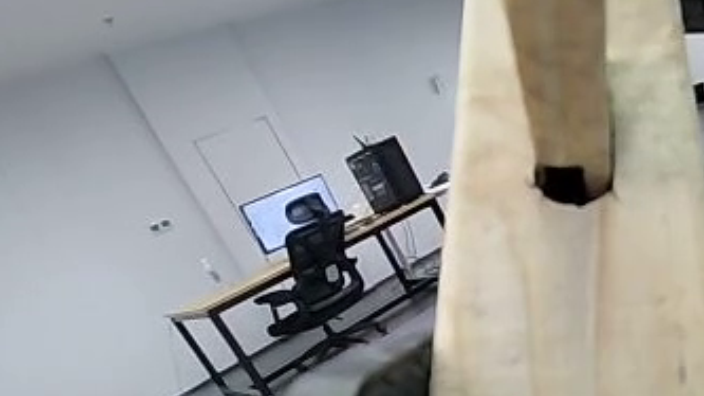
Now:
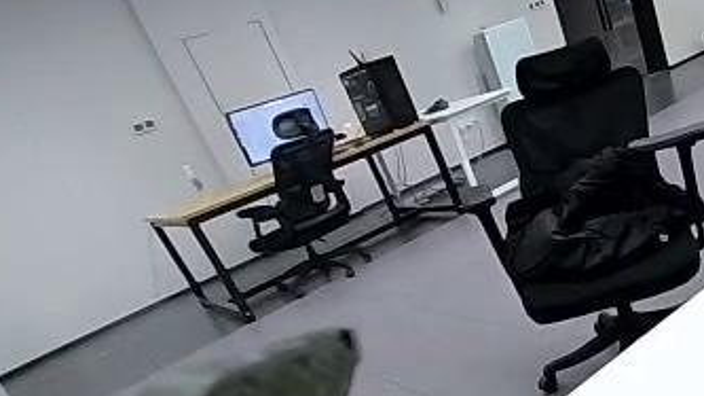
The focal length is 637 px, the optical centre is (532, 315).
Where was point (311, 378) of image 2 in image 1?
on the gripper
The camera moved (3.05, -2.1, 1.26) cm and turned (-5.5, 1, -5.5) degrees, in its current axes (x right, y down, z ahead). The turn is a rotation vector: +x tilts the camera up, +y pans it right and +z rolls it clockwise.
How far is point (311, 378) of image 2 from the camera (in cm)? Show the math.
Match in image 1: it moves with the camera, so can't triangulate
Depth by eye: about 8.4 cm
